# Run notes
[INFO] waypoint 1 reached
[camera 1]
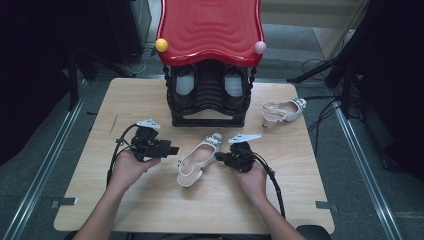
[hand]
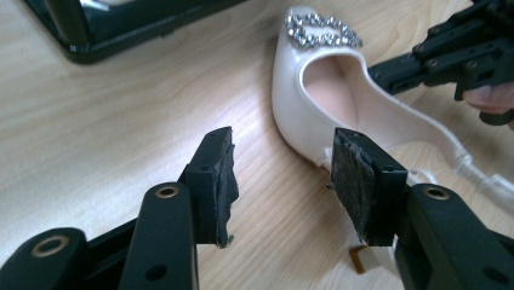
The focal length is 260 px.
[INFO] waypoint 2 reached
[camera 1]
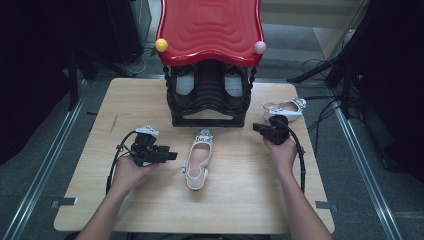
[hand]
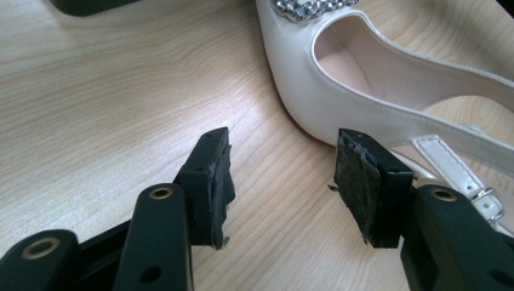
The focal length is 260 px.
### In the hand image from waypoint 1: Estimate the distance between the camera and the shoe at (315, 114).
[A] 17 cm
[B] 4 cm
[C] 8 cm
A

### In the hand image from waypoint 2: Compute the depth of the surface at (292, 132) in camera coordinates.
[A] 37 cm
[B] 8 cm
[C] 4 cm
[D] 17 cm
D

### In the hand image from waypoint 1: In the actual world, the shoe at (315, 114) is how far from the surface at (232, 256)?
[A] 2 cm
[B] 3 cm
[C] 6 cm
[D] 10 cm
D

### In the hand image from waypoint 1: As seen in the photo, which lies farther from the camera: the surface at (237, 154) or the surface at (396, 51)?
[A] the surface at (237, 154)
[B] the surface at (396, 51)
B

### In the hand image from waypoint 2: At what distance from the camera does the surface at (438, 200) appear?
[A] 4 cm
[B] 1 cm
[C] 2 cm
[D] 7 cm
D

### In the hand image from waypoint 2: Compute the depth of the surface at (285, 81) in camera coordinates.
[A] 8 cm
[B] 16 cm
B

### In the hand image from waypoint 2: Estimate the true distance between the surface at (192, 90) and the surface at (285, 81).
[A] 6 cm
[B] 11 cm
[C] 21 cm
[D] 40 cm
A

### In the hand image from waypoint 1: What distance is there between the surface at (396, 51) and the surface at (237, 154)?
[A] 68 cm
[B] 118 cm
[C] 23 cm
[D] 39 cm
C

